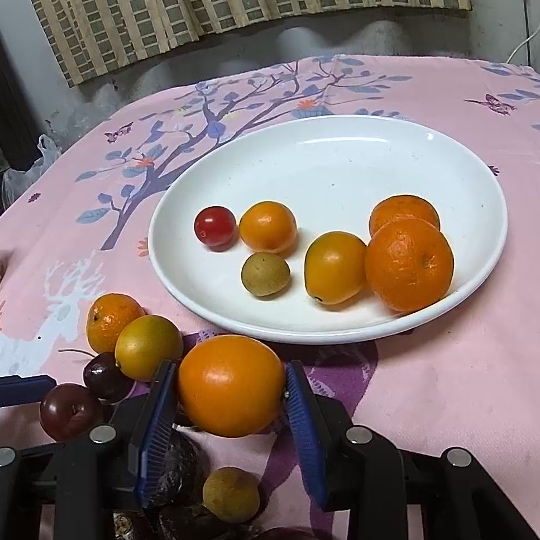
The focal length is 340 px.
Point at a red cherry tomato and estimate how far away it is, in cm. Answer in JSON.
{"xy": [216, 224], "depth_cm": 23.5}
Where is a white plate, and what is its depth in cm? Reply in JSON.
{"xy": [330, 168], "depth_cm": 28.3}
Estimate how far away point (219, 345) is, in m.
0.116
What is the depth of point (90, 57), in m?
0.945
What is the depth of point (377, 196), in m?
0.241
